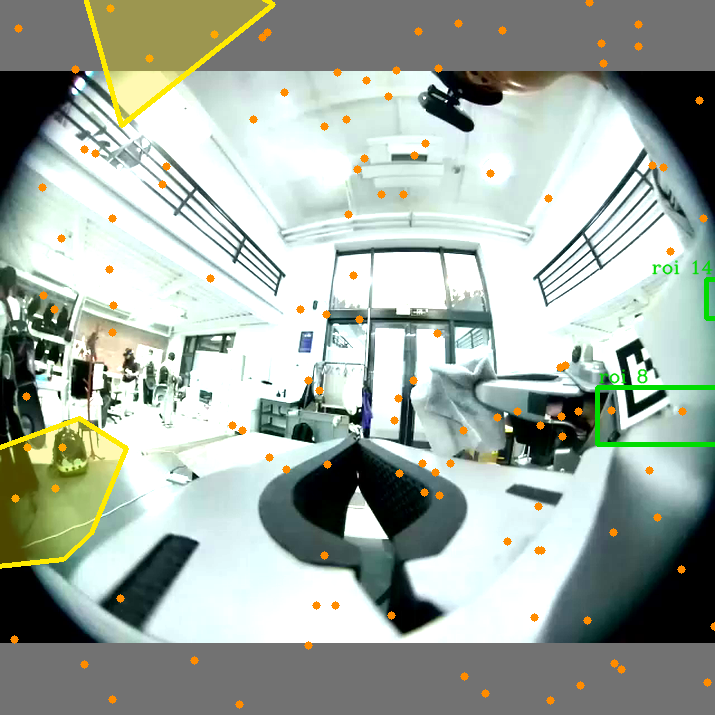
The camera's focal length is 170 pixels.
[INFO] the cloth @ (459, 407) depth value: 0.6 feet.
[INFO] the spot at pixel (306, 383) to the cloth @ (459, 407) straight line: 10.5 feet.
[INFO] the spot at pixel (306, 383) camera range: 10.3 feet.
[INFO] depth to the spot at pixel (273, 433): 9.3 feet.
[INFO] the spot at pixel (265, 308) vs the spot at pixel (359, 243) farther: The spot at pixel (359, 243).
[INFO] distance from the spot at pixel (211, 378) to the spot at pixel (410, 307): 16.3 feet.
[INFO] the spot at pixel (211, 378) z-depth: 11.3 feet.
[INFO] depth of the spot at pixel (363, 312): 11.5 feet.
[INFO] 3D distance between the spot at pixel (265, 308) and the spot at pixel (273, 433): 8.0 feet.
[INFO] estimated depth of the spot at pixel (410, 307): 11.0 feet.
